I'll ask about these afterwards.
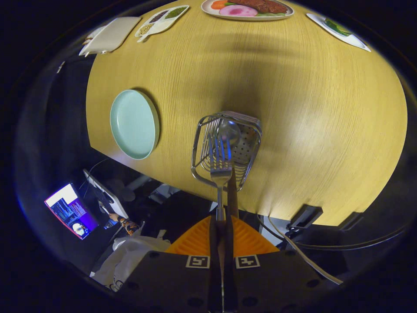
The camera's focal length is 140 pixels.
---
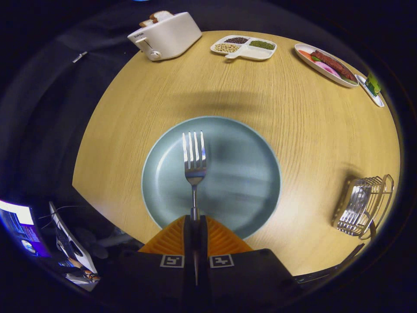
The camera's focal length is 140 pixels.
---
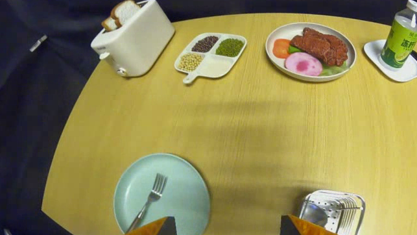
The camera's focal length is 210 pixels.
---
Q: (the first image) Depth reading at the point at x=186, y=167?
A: 341 mm
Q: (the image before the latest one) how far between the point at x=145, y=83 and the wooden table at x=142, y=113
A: 118 mm
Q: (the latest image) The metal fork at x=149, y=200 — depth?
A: 358 mm
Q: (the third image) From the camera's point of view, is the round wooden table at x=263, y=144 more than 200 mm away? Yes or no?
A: Yes
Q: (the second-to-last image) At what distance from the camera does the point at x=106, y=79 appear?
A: 581 mm
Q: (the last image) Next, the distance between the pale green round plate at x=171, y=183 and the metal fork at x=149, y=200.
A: 60 mm
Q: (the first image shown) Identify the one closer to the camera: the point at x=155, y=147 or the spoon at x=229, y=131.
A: The spoon at x=229, y=131
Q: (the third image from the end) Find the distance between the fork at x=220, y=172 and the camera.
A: 166 mm
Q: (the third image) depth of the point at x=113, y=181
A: 414 mm
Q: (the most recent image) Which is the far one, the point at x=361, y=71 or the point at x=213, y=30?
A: The point at x=213, y=30
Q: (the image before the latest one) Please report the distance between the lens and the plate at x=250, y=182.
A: 191 mm
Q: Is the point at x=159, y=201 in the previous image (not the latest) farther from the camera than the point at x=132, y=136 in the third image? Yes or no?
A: No
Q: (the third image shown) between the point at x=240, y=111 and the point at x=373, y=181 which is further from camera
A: The point at x=240, y=111
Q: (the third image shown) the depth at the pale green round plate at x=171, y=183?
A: 364 mm
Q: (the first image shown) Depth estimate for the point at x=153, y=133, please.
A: 333 mm
